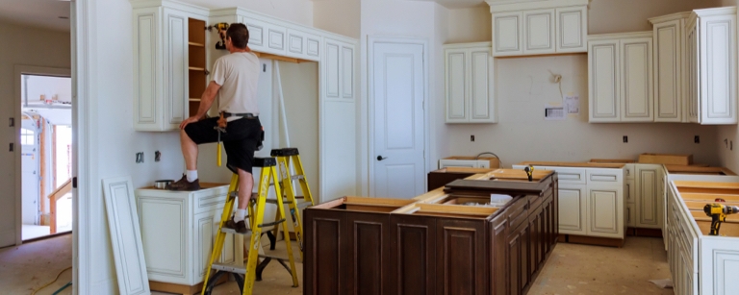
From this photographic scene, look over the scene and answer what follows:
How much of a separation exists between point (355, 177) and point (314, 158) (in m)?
0.67

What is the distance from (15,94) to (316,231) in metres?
5.17

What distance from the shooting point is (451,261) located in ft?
10.2

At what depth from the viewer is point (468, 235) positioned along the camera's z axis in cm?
305

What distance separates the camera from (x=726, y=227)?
10.8ft

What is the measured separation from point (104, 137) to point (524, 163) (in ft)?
14.8

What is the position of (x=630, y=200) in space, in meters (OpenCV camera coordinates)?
(2.99, 0.61, 6.43)

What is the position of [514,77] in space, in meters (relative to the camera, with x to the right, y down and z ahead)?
(1.91, -0.92, 7.40)

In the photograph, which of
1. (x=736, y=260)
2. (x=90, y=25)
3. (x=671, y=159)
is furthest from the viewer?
(x=671, y=159)

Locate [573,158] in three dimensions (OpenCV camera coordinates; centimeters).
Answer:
(260, 13, 714)

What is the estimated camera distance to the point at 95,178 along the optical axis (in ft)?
14.0

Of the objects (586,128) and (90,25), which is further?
(586,128)

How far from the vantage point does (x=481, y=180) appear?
485cm

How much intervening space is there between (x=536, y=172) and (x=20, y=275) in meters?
4.97

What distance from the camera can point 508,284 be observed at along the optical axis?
3402 millimetres

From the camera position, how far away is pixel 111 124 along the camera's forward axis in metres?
4.38

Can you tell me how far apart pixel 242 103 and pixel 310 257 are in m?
1.42

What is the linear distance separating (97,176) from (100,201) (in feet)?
0.64

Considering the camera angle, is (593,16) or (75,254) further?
(593,16)

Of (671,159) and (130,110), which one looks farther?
(671,159)

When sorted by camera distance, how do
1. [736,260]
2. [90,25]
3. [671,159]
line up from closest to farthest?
[736,260]
[90,25]
[671,159]

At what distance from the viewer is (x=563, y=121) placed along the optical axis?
23.6ft

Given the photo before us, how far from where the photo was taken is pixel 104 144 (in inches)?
170
